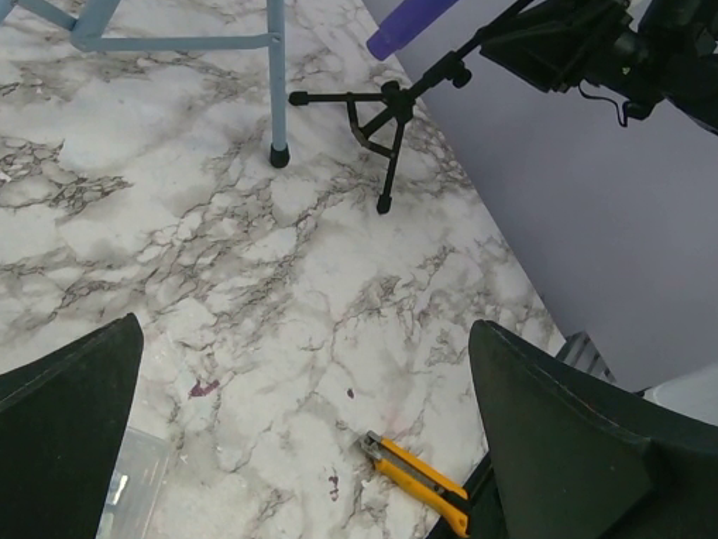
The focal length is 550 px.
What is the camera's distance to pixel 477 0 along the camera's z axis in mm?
819

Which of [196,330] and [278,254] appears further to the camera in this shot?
[278,254]

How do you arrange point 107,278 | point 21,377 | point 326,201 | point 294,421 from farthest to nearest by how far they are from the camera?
point 326,201 → point 294,421 → point 107,278 → point 21,377

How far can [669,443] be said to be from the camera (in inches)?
2.72

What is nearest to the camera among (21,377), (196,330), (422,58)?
(21,377)

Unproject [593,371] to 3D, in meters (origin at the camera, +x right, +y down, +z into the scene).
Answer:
(0.358, 0.157, 0.866)

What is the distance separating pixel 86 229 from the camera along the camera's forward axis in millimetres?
385

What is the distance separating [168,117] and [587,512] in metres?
0.480

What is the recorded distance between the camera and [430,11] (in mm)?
489

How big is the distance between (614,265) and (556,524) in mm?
814

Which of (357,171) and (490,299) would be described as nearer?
(357,171)

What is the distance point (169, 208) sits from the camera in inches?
17.45

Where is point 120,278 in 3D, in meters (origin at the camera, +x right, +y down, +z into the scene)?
(-0.171, 0.007, 0.387)

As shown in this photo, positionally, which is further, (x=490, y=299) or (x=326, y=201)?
(x=490, y=299)

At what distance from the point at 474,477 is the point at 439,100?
585 mm

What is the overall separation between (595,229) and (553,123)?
0.550 feet

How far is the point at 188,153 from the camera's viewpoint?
0.483 metres

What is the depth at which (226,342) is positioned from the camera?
427 mm

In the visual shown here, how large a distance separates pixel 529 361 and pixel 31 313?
327 millimetres

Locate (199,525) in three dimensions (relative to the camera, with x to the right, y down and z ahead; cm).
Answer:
(-10.4, 16.6, 35.4)

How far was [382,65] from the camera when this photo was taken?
32.45 inches

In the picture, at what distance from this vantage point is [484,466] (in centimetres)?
58.4

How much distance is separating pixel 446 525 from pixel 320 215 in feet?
1.049
